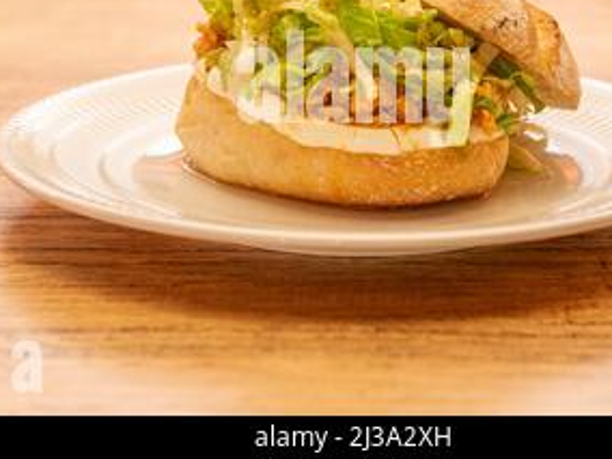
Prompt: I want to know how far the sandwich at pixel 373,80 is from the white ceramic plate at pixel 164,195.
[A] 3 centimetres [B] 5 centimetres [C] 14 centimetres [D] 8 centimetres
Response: [D]

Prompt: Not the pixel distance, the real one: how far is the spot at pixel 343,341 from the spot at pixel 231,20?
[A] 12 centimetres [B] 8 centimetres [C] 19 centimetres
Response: [C]

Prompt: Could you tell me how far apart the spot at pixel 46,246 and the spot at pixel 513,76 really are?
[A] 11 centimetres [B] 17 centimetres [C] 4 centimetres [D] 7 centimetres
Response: [B]

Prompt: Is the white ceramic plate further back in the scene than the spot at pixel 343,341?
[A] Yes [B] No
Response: [A]

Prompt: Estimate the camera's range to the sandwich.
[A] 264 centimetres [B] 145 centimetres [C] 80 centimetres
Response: [C]

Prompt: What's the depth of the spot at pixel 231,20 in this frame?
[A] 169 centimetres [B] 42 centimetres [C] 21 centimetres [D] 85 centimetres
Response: [D]

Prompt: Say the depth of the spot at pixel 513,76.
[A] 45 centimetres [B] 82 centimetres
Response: [B]

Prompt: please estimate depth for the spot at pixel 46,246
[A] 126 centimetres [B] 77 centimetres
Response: [B]

